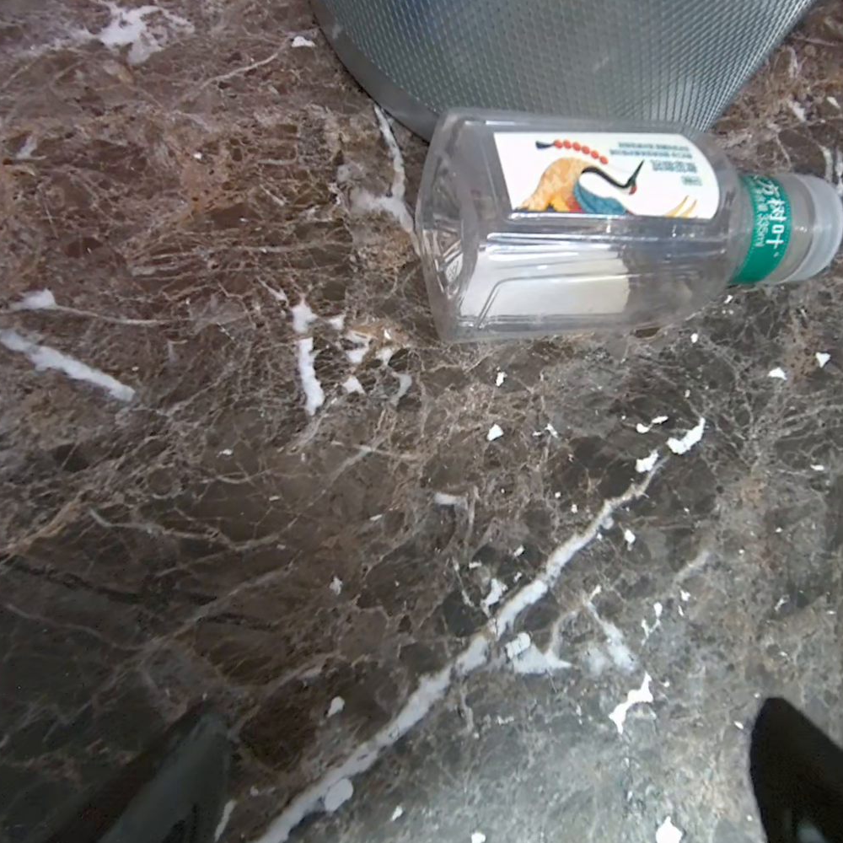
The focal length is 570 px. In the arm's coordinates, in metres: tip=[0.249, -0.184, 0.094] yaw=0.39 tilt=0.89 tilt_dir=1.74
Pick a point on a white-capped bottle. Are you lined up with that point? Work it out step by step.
White-capped bottle: at (582, 224)
Where the gripper would land, going straight down: (406, 702)
Gap right in the image ~ 0.037 m
Gap up in the image ~ 0.121 m
Image right, in the arm's axes = (cos(yaw), sin(yaw)) = (cos(0.39), sin(0.39)) = (0.925, 0.380)
Image up, in the arm's axes = (-sin(yaw), cos(yaw)) = (-0.380, 0.925)
Move = gap right * image right + gap up * image up = 0.037 * (0.925, 0.380) + 0.121 * (-0.380, 0.925) = (-0.012, 0.126) m
Goal = tip + move = (0.249, -0.184) + (-0.012, 0.126) = (0.237, -0.058) m
Distance to move = sqrt((-0.012)**2 + 0.126**2) = 0.127 m
Lined up (within 0.02 m)? 0.127 >= 0.02, so no
